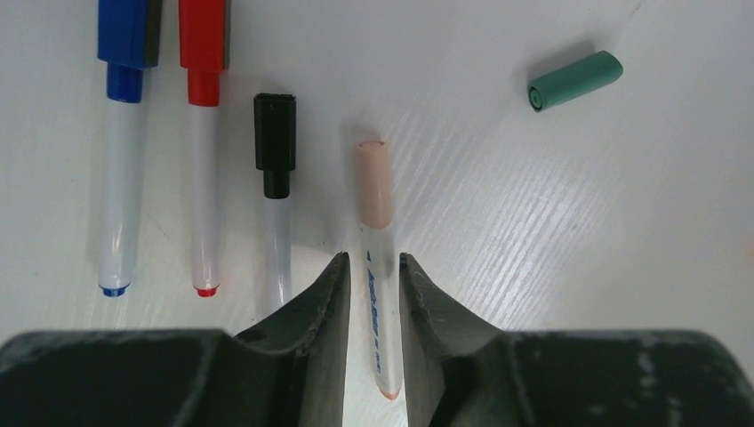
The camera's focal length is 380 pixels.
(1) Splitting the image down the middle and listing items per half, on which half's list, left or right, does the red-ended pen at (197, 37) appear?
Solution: Left.
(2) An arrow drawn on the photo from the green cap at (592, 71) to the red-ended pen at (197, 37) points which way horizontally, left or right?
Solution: Left.
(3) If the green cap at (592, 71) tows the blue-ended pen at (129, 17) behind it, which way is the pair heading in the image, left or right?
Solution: Right.
